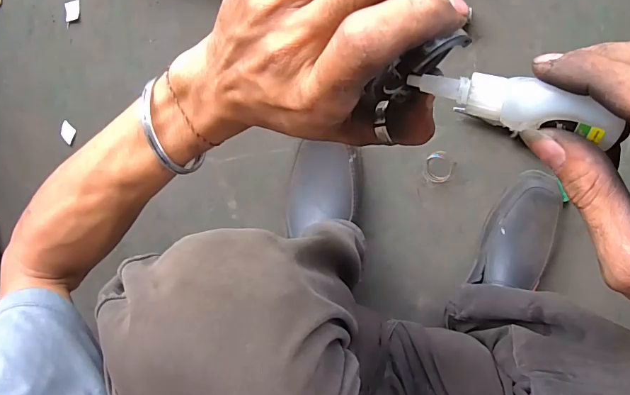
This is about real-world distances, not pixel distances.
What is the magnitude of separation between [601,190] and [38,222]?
1.062 ft

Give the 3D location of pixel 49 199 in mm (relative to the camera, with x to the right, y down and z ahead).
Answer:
(-185, 6, 261)

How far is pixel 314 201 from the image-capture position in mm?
525

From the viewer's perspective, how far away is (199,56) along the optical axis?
0.21m

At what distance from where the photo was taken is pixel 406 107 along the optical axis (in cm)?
17.6

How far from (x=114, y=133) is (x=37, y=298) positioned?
129mm

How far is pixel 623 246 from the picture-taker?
0.13 metres

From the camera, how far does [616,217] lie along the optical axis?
13.1cm

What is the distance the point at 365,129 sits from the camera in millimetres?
195

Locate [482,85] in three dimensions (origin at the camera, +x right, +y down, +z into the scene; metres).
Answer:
(0.063, -0.042, 0.152)

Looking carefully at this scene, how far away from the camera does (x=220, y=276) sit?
16.7cm

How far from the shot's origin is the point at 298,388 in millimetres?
151

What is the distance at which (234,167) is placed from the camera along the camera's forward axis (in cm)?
60.4

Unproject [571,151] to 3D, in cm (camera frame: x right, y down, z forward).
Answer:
(9.5, -1.5, 14.0)
